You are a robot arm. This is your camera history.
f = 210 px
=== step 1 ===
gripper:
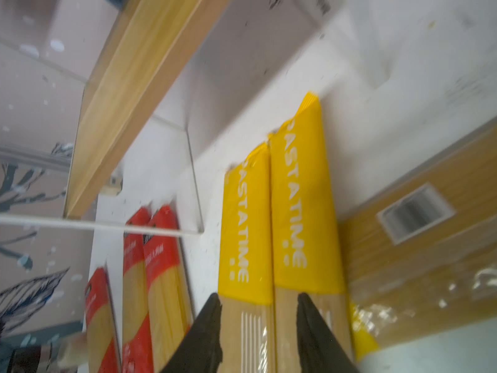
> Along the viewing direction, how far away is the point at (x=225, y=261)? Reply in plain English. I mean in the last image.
It's 0.244 metres away.
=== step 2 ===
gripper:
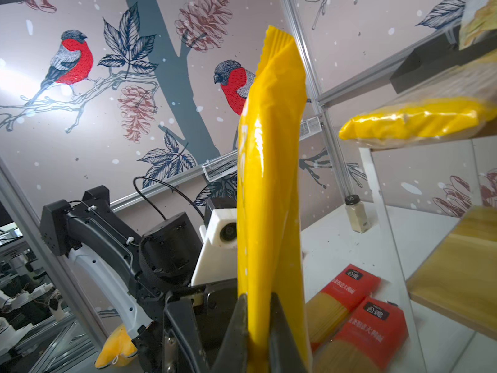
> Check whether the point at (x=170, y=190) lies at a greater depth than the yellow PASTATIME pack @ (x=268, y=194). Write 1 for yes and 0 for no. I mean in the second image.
1
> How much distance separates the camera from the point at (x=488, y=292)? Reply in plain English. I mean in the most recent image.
Roughly 0.197 metres from the viewpoint.
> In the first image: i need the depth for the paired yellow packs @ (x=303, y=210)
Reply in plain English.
Depth: 0.172 metres.
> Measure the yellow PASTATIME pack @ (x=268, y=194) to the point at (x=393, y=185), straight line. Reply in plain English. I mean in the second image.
Estimated: 0.807 metres.
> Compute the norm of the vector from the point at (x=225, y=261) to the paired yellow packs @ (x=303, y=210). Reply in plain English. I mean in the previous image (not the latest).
Just about 0.119 metres.
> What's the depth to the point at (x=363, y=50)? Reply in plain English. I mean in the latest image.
0.623 metres.
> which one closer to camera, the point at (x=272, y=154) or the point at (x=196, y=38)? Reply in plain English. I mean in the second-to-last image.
Going with the point at (x=196, y=38).
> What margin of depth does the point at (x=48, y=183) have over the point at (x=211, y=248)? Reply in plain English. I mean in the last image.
The gap is 0.433 metres.
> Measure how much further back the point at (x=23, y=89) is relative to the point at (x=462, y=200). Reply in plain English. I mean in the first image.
0.427 metres more distance.
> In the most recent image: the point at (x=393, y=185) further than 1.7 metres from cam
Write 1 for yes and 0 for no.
0
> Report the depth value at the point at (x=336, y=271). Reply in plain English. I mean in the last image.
It's 0.538 metres away.
